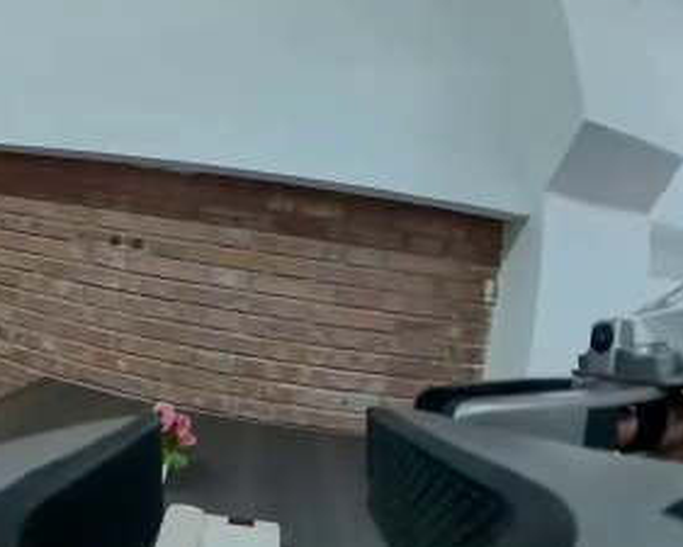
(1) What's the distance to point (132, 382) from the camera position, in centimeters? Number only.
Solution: 93.2
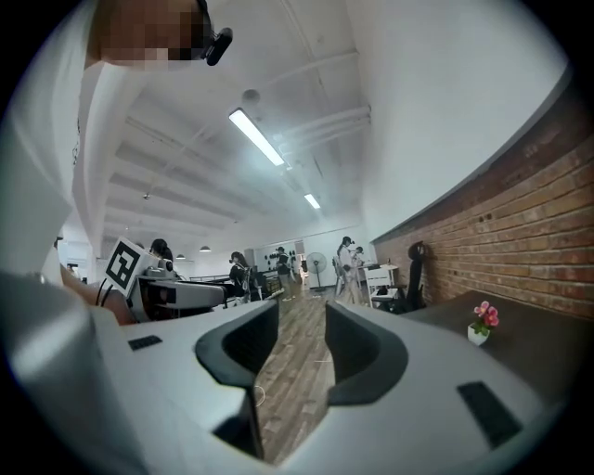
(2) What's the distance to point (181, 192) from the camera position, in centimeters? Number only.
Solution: 301.7
